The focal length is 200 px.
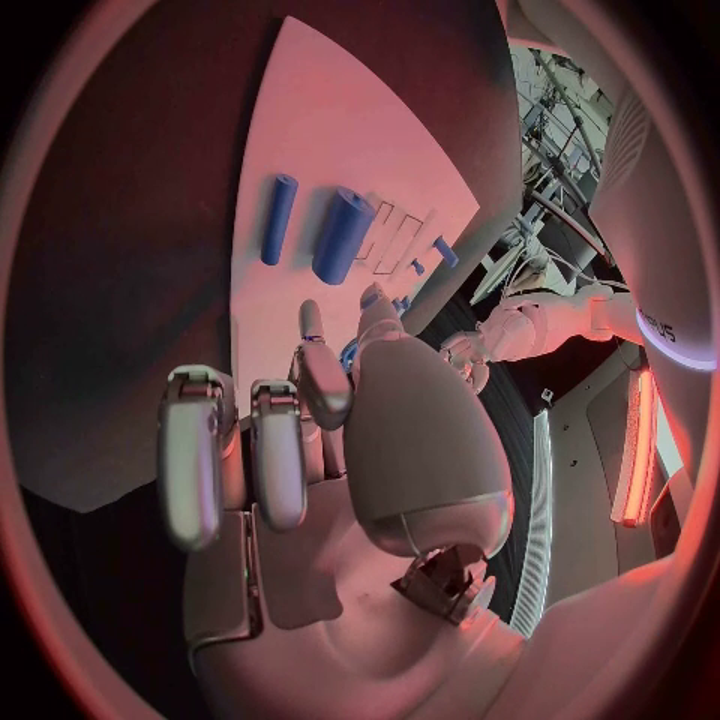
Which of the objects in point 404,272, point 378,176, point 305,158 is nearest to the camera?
point 305,158

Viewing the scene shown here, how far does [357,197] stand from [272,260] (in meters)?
0.072

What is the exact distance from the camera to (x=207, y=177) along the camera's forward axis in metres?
0.076

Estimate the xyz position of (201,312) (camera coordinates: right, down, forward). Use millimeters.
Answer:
(-123, -30, 132)

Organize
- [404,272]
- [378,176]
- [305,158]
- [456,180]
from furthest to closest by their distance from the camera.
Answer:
[404,272] > [456,180] > [378,176] > [305,158]

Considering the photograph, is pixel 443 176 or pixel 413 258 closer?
pixel 443 176

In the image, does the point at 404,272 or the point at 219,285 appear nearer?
the point at 219,285

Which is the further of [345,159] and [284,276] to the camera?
[284,276]

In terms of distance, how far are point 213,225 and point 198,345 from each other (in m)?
0.094

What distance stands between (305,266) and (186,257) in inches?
3.93

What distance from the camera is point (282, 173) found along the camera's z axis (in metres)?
0.099

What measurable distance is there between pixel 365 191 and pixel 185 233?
0.446ft

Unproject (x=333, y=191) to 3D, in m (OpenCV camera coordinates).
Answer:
(-0.016, -0.101, 0.132)

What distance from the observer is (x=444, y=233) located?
0.286 m

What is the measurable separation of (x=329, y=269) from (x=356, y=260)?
6.5 cm

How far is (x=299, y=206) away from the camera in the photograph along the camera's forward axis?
0.408 ft

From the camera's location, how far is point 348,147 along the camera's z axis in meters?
0.110

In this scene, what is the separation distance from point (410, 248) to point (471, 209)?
0.538ft

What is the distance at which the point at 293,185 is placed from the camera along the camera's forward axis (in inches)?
3.78

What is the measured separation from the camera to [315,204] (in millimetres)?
132

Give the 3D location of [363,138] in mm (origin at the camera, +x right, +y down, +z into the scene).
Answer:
(6, -124, 110)

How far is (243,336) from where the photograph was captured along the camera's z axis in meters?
0.182

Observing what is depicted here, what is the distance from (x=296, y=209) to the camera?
125 mm
